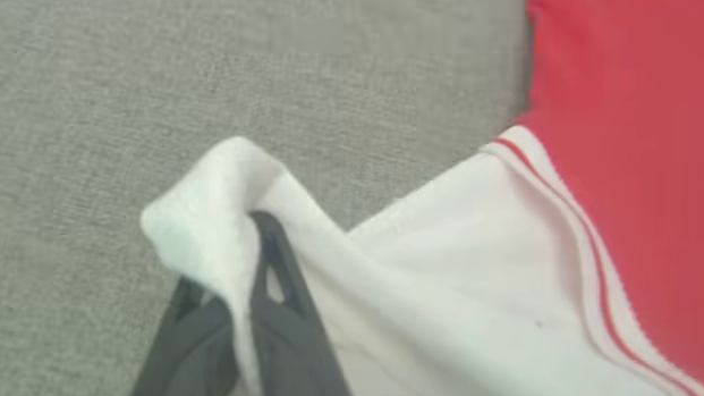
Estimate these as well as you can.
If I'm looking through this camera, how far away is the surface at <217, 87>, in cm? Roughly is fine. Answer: ~18 cm
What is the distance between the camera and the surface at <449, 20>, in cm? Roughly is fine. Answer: ~23 cm
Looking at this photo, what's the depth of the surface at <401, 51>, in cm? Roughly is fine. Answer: ~21 cm
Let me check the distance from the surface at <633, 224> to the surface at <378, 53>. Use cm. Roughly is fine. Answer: ~10 cm
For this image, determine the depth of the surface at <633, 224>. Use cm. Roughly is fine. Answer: ~19 cm
